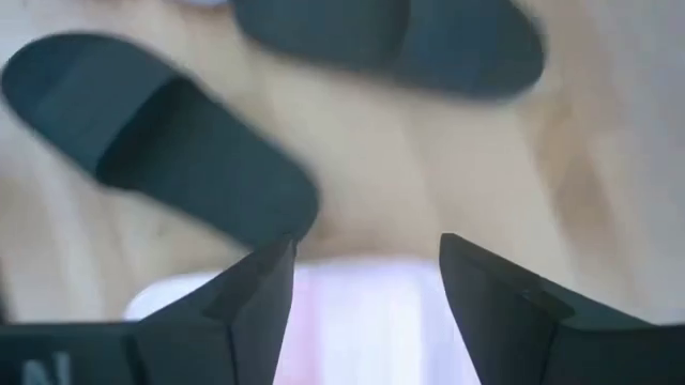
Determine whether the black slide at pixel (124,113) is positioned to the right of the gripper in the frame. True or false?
false
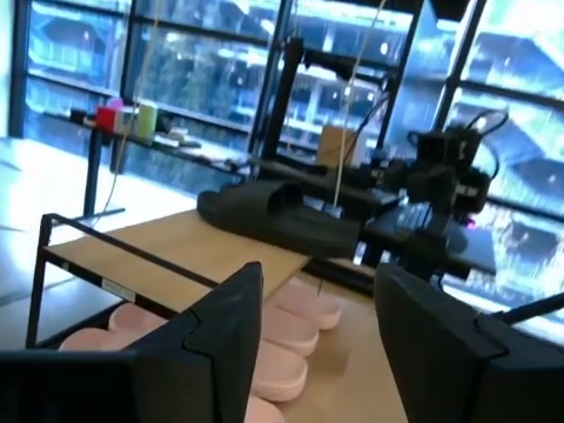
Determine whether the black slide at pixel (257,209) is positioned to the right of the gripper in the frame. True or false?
false
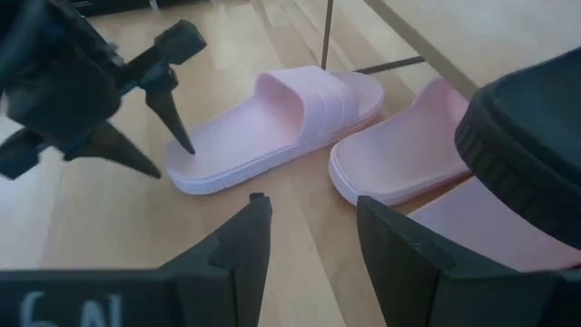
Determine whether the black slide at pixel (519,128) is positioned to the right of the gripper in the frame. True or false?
true
